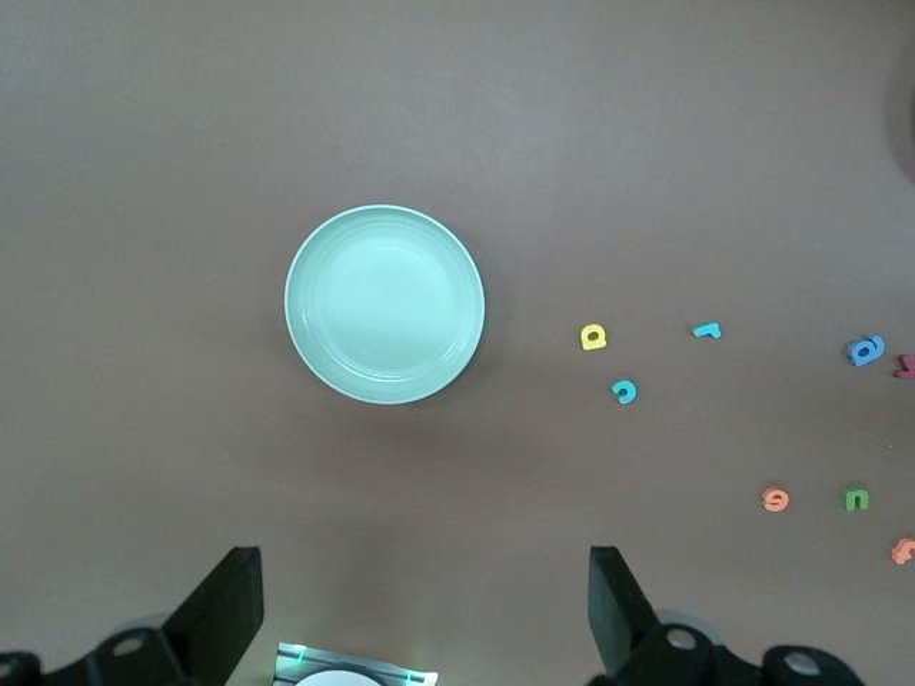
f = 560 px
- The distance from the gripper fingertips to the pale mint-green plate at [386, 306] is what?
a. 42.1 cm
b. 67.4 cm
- a
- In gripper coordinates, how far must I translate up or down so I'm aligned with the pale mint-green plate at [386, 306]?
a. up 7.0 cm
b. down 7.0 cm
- a
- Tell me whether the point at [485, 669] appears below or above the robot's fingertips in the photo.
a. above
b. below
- b
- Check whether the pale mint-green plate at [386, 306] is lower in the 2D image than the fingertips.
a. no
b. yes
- a
